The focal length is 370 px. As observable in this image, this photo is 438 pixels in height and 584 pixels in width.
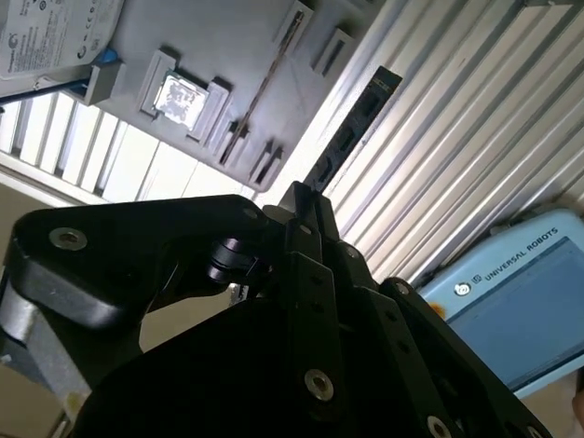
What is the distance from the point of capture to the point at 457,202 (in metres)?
0.37

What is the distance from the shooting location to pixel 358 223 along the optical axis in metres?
0.38

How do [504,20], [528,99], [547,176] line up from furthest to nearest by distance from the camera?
[547,176], [528,99], [504,20]

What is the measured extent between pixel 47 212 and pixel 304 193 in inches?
3.69

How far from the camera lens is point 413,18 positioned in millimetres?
289

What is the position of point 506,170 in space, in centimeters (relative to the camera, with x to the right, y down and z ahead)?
(20.5, -4.7, 34.9)

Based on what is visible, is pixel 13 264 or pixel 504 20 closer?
pixel 13 264

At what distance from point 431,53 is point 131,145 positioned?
0.908 ft

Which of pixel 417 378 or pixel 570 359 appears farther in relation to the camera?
pixel 570 359

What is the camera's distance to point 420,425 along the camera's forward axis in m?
0.06

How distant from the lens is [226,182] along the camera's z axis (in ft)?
1.18

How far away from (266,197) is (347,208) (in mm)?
82

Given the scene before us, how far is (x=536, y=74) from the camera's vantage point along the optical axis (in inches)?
12.09

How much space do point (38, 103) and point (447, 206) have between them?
1.296 ft

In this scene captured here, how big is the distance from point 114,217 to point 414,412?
0.07 metres

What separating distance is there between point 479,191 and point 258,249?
0.32m

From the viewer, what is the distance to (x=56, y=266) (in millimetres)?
65

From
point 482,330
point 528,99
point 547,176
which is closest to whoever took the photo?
point 528,99

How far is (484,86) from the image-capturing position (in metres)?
0.31

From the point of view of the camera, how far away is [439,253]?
1.306ft

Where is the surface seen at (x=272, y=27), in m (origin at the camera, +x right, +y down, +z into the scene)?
(-0.015, -0.149, 0.285)

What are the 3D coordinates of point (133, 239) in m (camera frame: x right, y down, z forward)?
(-0.035, 0.004, 0.080)

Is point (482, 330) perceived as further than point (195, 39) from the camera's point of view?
Yes
